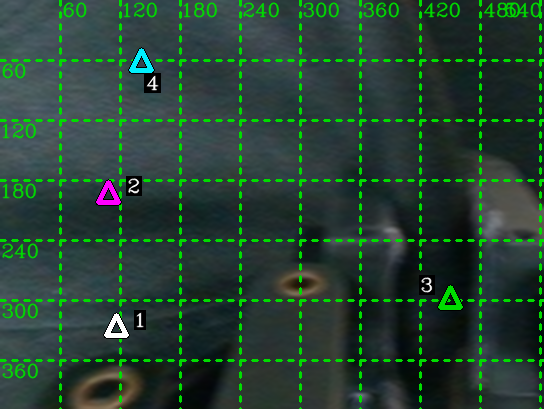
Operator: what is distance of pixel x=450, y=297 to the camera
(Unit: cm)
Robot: 9.2 centimetres
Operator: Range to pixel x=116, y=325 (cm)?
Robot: 16.4 centimetres
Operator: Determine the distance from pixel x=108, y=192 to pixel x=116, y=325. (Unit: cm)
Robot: 3.7 centimetres
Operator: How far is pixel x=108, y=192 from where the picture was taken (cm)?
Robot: 16.2 centimetres
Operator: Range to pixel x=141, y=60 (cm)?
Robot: 15.6 centimetres
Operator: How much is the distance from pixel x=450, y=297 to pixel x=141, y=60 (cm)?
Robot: 10.6 centimetres
